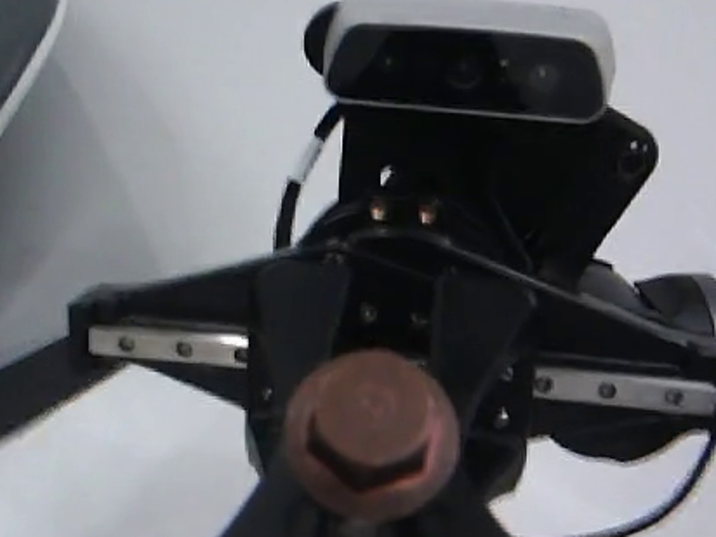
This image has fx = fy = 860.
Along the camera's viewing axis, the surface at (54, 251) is 779 millimetres out.
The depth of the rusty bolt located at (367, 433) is 88 millimetres.
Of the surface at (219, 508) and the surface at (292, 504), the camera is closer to the surface at (292, 504).
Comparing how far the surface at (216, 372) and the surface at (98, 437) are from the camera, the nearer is the surface at (216, 372).
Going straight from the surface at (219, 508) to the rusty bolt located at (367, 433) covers 460 millimetres.
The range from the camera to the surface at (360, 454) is 86 millimetres.
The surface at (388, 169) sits 227 millimetres from the camera.
